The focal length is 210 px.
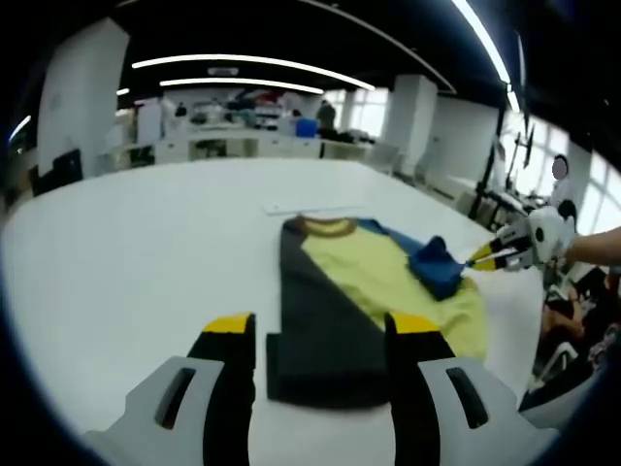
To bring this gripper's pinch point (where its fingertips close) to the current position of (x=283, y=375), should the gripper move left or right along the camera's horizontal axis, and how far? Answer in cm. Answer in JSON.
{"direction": "left", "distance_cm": 2.6}

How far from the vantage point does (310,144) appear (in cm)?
235.5

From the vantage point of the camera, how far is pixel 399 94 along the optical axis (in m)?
3.584

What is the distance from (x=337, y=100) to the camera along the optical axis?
5478 mm

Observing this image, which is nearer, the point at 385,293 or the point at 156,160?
the point at 385,293

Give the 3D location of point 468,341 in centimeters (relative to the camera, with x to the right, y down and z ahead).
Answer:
(17.9, 13.5, 17.0)

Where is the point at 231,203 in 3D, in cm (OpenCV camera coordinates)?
(-21.1, -6.0, 46.3)

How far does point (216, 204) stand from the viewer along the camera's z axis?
1.460 feet

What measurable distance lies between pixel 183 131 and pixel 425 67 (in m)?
4.206

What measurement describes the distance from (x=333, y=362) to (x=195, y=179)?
66.9 cm

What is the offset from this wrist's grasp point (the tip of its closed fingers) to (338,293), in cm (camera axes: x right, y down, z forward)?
(2.6, 2.8, 11.5)

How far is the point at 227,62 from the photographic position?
377.8 centimetres

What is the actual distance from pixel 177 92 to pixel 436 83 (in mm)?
6847

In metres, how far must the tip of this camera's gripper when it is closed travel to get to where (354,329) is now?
0.093

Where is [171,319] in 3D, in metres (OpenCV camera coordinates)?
(-0.171, 0.106, 0.175)

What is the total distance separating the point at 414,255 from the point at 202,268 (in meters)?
0.353

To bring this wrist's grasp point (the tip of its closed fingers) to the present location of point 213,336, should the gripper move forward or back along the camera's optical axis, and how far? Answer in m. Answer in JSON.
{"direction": "back", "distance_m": 0.047}

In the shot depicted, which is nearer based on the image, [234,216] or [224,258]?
[224,258]

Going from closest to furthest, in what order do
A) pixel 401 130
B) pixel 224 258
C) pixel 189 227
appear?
pixel 224 258 < pixel 189 227 < pixel 401 130

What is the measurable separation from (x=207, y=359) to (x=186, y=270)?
23.9 centimetres

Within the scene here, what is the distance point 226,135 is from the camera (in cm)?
199.7

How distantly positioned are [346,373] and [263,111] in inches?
246.73

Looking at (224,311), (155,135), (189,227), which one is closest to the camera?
(224,311)

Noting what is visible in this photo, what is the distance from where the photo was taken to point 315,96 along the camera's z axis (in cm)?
549.4

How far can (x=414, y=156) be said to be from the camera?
3.824m

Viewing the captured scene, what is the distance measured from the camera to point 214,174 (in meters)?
0.653

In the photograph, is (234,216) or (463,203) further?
(463,203)
